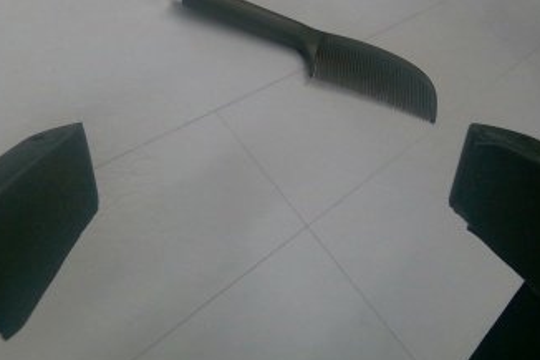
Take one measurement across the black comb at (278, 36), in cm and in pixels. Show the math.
Physical size ≈ 20.8 cm
Edge pixels: (183, 1), (437, 97)
Size in the image = √((437 − 183)² + (97 − 1)²) = 272 px
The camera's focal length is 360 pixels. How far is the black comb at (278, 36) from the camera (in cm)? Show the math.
Distance from the camera = focal length × physical size ÷ size in the image = 360 × 20.8 ÷ 272 = 27.5 cm
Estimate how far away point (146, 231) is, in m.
0.187
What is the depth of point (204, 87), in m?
0.239
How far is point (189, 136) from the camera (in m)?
0.219
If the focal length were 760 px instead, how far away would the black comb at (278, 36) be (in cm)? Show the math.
Distance from the camera = focal length × physical size ÷ size in the image = 760 × 20.8 ÷ 272 = 58.1 cm
